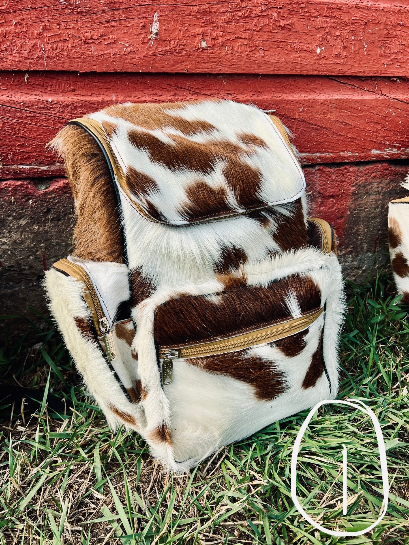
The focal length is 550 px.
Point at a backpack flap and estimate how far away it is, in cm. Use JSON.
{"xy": [198, 159], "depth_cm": 64.0}
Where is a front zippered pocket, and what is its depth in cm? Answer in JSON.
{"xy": [236, 341], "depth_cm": 62.5}
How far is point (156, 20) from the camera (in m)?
0.76
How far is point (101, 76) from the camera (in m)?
0.78
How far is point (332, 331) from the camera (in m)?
0.71
